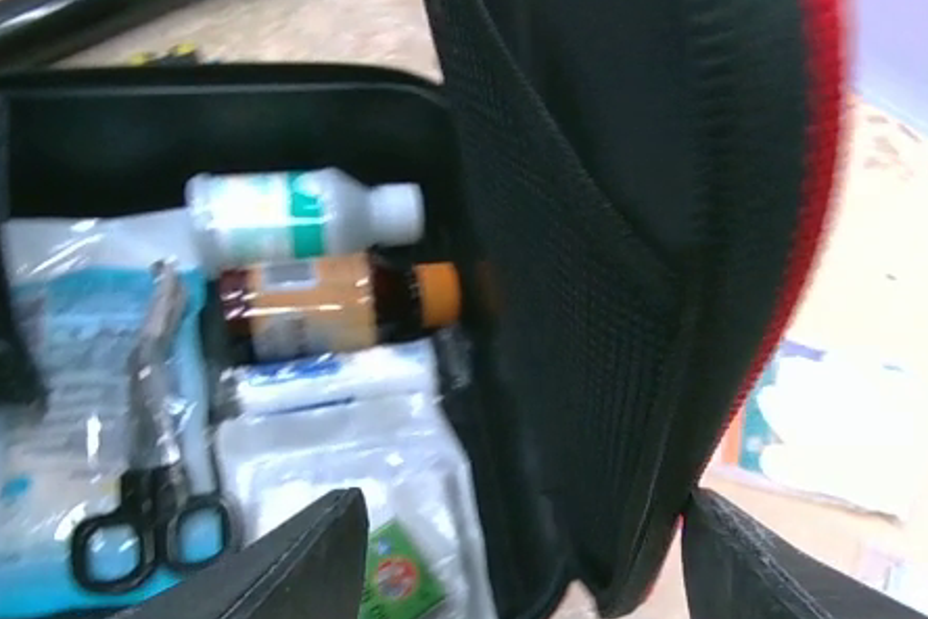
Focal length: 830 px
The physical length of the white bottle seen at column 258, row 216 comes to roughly 0.10 metres.
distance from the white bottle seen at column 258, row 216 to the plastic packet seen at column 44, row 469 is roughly 0.13 metres
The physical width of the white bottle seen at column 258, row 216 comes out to 0.04 metres.
